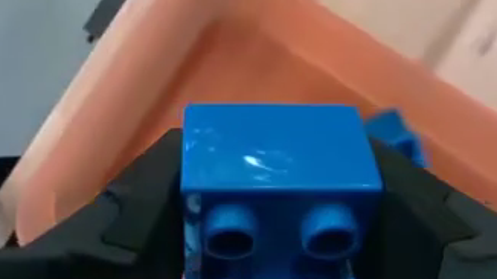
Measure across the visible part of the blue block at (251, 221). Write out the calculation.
Actual size ≈ 3.1 cm
Edge pixels: (185, 221), (369, 221)
Size in pixels = 369 − 185 = 184 px
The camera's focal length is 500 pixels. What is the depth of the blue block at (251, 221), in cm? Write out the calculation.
Depth = focal length × actual size ÷ size in pixels = 500 × 3.1 ÷ 184 = 8.4 cm
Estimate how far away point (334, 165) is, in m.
0.081
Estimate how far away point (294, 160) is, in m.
0.082
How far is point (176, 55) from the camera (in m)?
0.222
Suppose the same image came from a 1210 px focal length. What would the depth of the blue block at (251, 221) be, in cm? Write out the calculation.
Depth = focal length × actual size ÷ size in pixels = 1210 × 3.1 ÷ 184 = 20.4 cm
